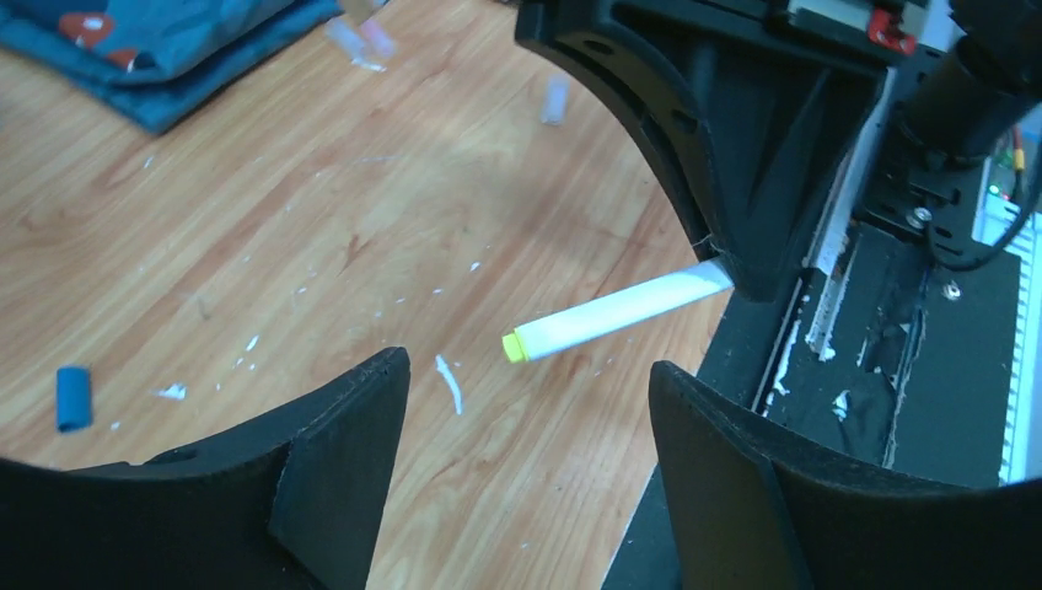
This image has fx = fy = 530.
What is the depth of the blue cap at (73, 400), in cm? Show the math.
True size ≈ 3.2 cm
Endpoints: (72, 366), (75, 430)
Size in pixels = √((75 - 72)² + (430 - 366)²) = 64 px
Distance = focal length × true size / size in pixels = 530 × 3.2 / 64 = 26.5 cm
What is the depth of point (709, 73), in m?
0.139
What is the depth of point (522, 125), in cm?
36.2
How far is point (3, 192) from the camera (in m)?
0.311
